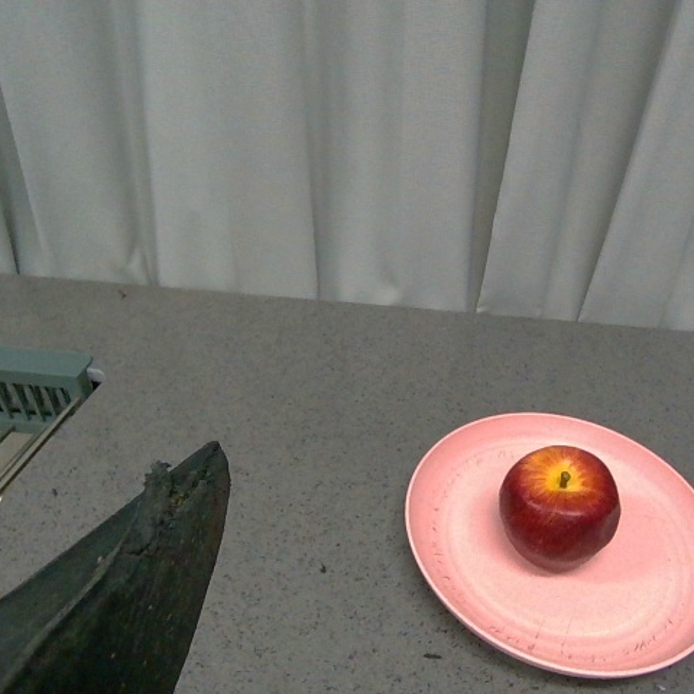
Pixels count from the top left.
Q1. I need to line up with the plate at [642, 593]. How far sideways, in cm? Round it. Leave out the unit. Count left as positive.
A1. -15

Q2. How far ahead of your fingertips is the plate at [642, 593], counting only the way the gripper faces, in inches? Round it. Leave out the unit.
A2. 7

